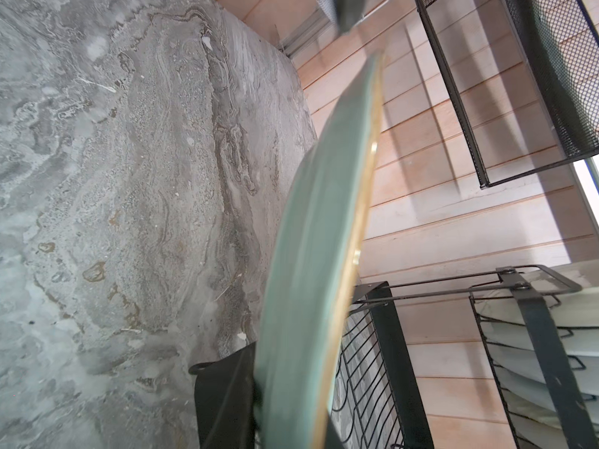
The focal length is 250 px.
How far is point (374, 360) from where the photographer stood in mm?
518

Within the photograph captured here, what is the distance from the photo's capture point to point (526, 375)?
0.266 m

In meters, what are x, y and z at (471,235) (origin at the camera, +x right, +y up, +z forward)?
(0.322, -0.020, 0.517)

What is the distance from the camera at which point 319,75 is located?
0.628m

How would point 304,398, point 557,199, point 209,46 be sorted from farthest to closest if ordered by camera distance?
point 557,199 > point 209,46 > point 304,398

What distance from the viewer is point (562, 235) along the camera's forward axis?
0.462 m

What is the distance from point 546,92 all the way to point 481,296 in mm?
297

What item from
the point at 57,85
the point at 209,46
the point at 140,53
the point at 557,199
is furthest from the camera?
the point at 557,199

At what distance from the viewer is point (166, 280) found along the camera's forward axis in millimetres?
217

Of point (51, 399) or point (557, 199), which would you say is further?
point (557, 199)

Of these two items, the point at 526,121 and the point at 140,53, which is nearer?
the point at 140,53

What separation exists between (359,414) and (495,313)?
24.1cm

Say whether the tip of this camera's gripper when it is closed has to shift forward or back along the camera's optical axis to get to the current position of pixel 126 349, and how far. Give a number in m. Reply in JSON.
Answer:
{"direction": "forward", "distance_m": 0.084}

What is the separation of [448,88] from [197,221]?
40.8 centimetres

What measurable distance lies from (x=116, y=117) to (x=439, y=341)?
2.125ft

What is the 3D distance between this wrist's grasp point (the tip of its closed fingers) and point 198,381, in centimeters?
14.4

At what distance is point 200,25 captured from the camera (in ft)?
1.166

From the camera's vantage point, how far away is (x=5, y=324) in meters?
0.130

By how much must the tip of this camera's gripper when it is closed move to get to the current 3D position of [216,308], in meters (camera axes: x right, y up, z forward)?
(-0.075, -0.033, 0.160)

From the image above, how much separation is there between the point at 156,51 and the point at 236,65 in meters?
0.157

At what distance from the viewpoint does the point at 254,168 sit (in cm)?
37.1

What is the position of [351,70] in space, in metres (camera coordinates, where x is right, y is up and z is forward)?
(0.116, 0.335, 0.594)

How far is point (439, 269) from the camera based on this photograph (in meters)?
0.545

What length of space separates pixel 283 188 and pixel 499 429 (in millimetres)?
579

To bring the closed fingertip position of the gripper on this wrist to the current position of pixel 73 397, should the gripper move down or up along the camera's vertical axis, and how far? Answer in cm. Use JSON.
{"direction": "down", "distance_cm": 5.6}

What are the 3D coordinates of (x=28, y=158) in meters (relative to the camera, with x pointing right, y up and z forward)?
(-0.192, 0.044, 0.156)

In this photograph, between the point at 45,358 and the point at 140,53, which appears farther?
the point at 140,53
